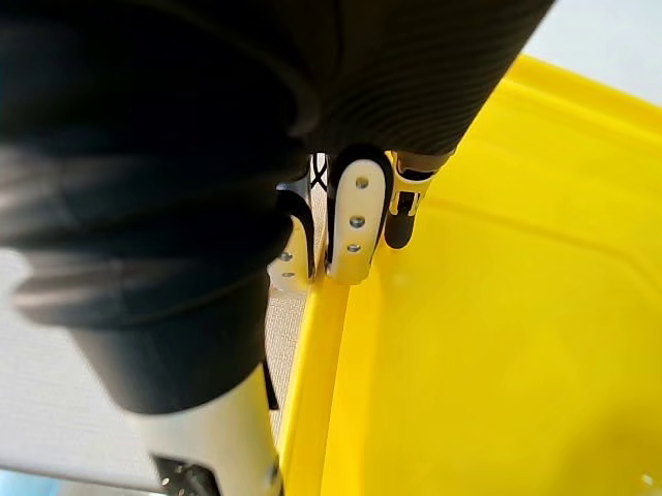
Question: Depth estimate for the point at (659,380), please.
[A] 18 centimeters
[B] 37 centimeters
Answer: [A]

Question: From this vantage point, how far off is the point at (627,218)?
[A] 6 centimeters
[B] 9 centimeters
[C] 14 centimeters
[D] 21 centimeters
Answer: [D]

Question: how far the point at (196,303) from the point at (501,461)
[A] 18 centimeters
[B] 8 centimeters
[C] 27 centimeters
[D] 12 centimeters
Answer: [A]

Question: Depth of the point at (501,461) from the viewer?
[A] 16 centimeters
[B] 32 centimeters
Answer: [A]

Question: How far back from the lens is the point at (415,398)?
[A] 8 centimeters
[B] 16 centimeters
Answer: [B]

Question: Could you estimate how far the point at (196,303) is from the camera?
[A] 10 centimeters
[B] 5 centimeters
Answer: [B]

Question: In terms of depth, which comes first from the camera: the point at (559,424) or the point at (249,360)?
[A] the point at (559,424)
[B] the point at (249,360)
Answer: [B]

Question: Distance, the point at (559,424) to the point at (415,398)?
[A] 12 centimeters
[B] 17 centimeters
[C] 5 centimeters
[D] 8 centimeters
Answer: [D]

